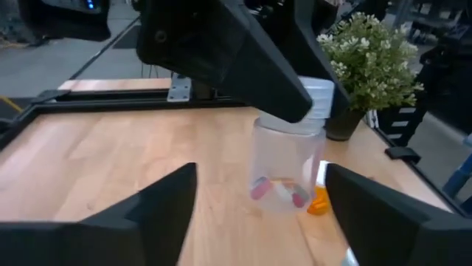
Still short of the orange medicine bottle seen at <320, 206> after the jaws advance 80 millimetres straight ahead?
Yes
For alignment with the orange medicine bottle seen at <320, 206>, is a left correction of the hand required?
No
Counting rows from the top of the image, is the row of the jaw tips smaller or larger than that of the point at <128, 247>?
Smaller
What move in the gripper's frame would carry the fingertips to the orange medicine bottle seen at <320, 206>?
Right by 104 millimetres, then down by 150 millimetres, then forward by 181 millimetres
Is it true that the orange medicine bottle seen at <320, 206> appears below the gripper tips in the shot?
Yes
